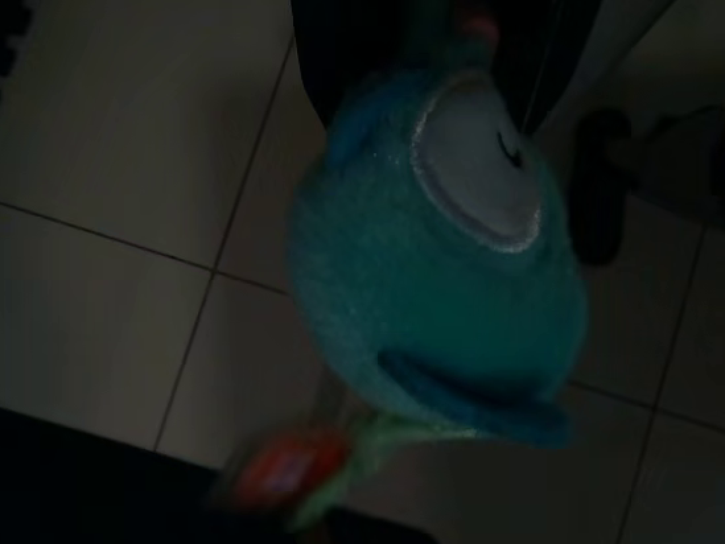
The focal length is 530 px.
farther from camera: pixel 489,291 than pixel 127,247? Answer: No
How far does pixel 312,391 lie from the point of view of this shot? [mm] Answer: About 683 millimeters
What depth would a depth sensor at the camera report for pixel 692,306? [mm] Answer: About 681 millimeters
